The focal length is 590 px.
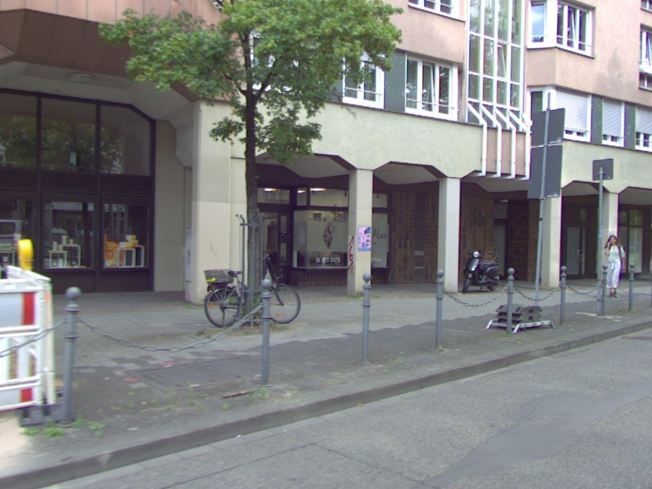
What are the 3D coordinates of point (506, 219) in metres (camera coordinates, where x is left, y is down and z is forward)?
(-6.66, -0.90, 22.99)

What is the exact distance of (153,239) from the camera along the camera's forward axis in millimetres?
14220

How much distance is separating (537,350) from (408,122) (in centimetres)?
825

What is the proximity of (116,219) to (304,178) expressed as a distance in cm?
536

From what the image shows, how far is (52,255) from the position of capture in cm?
1328

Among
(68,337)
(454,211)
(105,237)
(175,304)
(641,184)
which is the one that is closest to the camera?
(68,337)

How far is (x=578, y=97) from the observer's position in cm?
2003

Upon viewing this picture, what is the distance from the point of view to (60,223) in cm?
1337

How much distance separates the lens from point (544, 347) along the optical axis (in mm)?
8897

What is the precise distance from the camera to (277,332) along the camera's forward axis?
900 centimetres

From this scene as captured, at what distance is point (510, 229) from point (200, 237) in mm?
14628

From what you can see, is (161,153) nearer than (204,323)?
No

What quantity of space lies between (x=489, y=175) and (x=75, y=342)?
15.4 m

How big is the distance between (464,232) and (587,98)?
5.68 m

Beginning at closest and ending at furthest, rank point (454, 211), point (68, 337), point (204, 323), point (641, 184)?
point (68, 337), point (204, 323), point (454, 211), point (641, 184)

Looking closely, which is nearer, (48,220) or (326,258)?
(48,220)

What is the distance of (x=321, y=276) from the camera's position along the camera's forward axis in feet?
57.4

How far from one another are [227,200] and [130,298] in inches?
114

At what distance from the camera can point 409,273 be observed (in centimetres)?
1911

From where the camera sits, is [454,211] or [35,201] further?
[454,211]

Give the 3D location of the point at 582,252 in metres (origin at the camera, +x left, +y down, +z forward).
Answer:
(-10.05, 0.32, 24.73)

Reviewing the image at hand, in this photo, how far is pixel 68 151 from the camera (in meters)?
20.0

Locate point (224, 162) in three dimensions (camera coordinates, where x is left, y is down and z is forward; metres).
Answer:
(2.16, -1.67, 12.29)
